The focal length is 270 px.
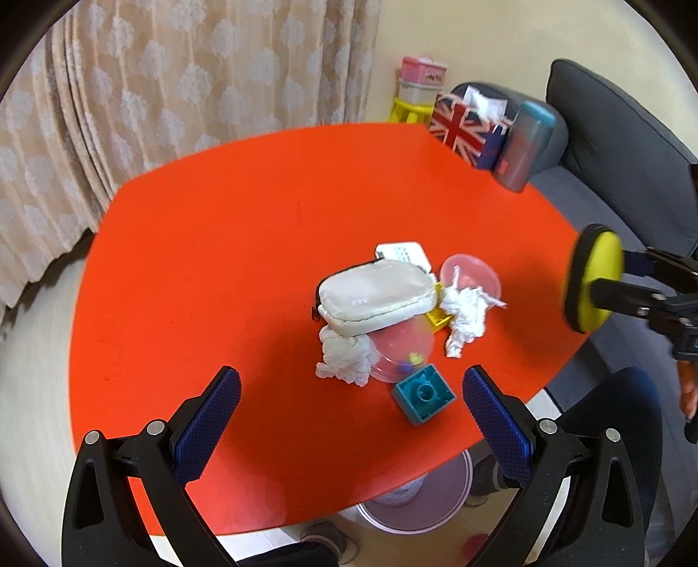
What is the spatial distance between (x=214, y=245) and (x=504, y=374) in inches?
11.95

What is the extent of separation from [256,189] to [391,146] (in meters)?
0.245

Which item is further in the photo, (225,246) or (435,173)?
(435,173)

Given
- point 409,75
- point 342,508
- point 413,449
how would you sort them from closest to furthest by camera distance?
point 342,508
point 413,449
point 409,75

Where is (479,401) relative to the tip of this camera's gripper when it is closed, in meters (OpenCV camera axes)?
(0.050, 0.006, -0.040)

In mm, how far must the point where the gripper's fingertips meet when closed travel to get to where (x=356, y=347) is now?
37

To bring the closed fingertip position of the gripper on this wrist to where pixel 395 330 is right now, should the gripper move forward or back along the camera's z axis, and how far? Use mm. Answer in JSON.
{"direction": "forward", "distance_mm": 61}

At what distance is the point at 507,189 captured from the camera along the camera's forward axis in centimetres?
37.8

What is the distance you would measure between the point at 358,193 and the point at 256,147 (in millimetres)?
213

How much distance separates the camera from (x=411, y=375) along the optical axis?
0.172m

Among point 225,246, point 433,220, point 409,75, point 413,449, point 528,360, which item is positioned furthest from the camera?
point 409,75

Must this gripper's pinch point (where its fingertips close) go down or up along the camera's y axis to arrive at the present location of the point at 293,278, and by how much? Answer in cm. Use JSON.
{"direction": "up", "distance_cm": 5.0}

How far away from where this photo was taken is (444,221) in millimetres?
301

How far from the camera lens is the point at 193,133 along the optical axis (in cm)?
78.0

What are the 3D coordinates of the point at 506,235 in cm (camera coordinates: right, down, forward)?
(20.0, -7.9, 30.3)

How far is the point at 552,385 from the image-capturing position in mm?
625

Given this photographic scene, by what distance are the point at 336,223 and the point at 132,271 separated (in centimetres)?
23.8

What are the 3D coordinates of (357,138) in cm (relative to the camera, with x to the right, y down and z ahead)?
(0.8, -27.5, 41.2)

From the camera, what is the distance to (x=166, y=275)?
0.735 ft

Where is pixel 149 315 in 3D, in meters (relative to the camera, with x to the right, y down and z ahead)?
(-0.190, 0.018, 0.198)

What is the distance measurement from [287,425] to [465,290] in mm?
162

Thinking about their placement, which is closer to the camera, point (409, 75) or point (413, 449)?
point (413, 449)

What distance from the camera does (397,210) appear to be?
0.995 feet

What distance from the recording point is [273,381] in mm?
183

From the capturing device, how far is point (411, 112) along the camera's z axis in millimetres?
1218

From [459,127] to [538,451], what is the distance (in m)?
0.503
